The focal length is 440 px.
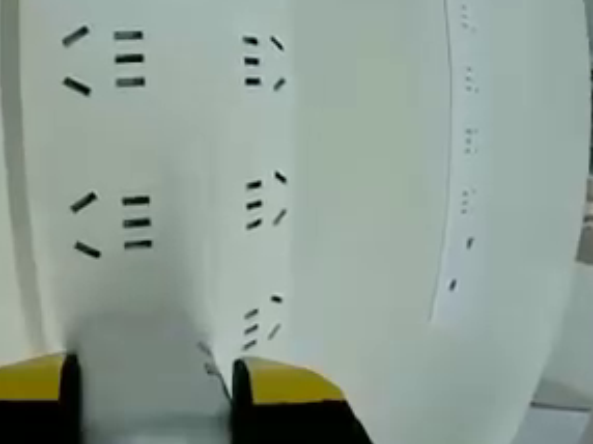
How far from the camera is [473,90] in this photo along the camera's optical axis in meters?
0.29

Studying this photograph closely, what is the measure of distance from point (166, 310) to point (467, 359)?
1.193 ft

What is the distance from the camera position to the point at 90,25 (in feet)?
0.31

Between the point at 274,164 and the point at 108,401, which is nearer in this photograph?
the point at 108,401

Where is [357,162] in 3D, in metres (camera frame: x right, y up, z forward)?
(0.031, 0.028, 0.213)

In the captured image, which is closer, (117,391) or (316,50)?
(117,391)

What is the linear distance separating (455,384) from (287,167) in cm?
34.7

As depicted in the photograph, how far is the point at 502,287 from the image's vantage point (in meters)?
0.41

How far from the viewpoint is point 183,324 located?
121 millimetres

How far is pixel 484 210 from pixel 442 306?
0.267ft

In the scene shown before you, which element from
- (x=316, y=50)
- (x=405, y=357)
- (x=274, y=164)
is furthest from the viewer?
(x=405, y=357)

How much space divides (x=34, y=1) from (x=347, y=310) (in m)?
0.20

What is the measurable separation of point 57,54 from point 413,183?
0.20 meters

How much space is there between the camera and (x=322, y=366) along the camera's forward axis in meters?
0.23

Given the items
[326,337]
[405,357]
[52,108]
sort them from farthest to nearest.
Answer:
[405,357] → [326,337] → [52,108]

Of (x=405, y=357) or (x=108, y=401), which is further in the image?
(x=405, y=357)

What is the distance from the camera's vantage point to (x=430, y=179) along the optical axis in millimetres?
263

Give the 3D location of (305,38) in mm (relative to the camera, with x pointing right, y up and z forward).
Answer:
(7, 77, 176)

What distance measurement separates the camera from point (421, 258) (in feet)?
0.91

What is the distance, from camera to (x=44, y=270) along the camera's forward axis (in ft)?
0.36

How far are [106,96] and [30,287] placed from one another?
0.232 feet

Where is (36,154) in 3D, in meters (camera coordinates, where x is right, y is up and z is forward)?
(-0.069, 0.018, 0.101)

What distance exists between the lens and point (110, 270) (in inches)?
4.48
